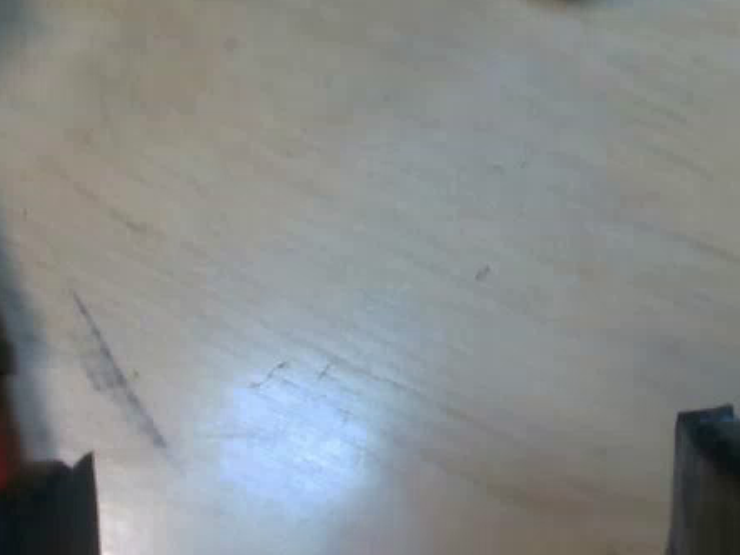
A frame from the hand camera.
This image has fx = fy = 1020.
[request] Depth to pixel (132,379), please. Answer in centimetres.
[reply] Around 32.8 centimetres.
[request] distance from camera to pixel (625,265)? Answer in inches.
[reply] Roughly 12.5 inches from the viewpoint.
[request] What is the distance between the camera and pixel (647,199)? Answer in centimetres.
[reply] It's 32.1 centimetres away.
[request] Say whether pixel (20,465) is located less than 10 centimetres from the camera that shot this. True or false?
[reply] False.
